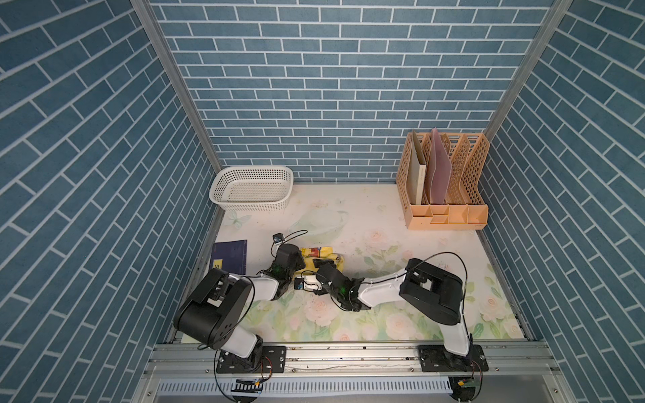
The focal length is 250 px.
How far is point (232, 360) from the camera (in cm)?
74.5
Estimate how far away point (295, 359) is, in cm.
76.4
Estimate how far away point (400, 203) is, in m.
1.156
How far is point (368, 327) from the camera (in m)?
0.820
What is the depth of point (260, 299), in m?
0.608
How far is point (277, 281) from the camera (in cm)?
66.8
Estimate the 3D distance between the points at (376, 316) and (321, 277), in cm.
29.4
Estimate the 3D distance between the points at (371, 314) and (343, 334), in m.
0.116
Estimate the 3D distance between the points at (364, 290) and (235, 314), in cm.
32.0
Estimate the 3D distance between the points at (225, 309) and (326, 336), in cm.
44.5
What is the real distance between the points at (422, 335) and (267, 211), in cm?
76.7
